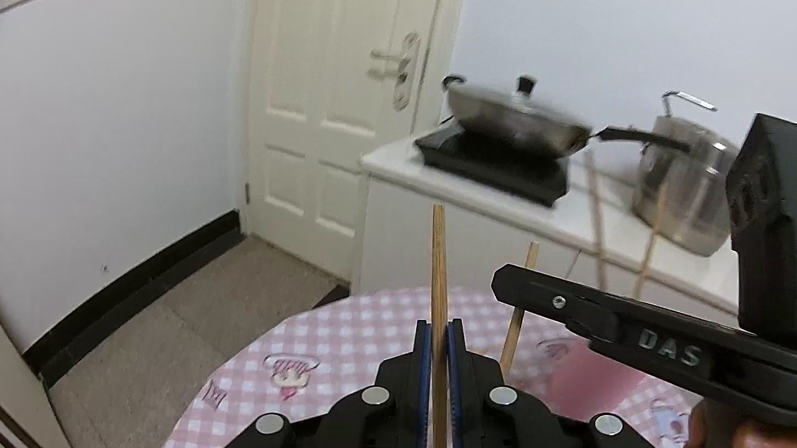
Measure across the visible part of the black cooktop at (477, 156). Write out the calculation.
True size ≈ 27.6 cm
Endpoints: (421, 138), (567, 185)
Size in pixels = √((567 - 421)² + (185 - 138)²) = 153 px
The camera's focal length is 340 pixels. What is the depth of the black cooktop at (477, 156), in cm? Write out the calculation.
Depth = focal length · true size / size in pixels = 340 · 27.6 / 153 = 61.3 cm
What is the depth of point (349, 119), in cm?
109.9
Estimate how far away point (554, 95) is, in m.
0.83
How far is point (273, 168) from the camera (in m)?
1.33
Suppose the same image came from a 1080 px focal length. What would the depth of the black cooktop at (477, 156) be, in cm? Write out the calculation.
Depth = focal length · true size / size in pixels = 1080 · 27.6 / 153 = 194.8 cm
